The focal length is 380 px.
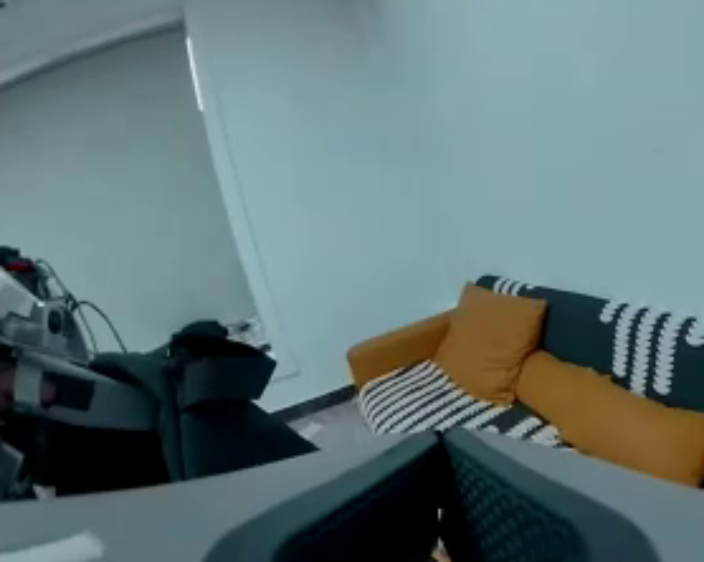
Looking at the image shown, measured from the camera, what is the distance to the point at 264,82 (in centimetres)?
201.4

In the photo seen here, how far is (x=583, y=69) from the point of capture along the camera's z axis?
0.707 m

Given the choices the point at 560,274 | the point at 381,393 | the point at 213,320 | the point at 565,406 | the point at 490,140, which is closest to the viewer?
the point at 565,406

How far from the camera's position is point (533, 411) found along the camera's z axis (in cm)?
98.6

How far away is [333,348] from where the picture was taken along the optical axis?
2.191 meters

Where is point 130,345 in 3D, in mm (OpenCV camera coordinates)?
(-1332, 392, 2253)

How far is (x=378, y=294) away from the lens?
217.1 cm

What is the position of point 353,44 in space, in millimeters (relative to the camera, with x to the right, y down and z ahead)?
(-44, -1364, 2012)

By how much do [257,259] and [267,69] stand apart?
3.470ft

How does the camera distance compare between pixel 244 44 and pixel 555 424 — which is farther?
pixel 244 44

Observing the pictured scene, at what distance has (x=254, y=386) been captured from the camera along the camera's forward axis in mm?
231

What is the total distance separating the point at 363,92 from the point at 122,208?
1.541 meters

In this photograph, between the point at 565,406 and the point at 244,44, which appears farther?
the point at 244,44

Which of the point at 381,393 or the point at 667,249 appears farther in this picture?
the point at 381,393

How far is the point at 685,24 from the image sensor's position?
42.6cm

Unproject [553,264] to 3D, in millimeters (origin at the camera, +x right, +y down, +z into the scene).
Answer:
(605, -44, 1053)

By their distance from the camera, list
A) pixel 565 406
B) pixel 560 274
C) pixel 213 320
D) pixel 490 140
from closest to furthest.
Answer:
pixel 565 406, pixel 560 274, pixel 490 140, pixel 213 320

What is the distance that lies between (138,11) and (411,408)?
2525mm

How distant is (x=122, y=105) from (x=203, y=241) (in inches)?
37.79

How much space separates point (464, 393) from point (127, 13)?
2634mm

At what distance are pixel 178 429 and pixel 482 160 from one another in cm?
130.4

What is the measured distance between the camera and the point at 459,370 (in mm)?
1291

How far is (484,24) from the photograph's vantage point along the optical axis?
1011 millimetres
